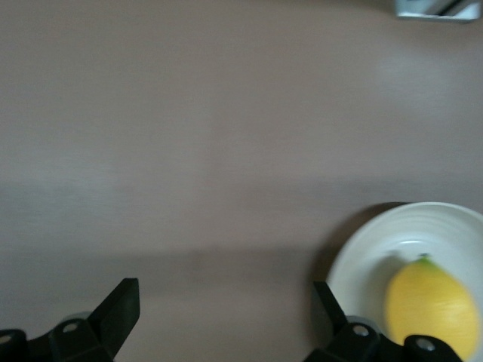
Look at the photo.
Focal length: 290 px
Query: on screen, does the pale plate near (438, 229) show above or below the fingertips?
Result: above
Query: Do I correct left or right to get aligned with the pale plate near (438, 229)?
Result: right
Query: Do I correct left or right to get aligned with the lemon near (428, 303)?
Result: right
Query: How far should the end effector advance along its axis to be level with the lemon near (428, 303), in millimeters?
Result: 68
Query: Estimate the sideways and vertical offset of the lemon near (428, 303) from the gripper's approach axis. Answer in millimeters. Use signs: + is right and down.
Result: (160, 41)
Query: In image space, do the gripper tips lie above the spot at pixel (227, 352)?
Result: yes
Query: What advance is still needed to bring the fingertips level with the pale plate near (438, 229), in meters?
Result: 0.113
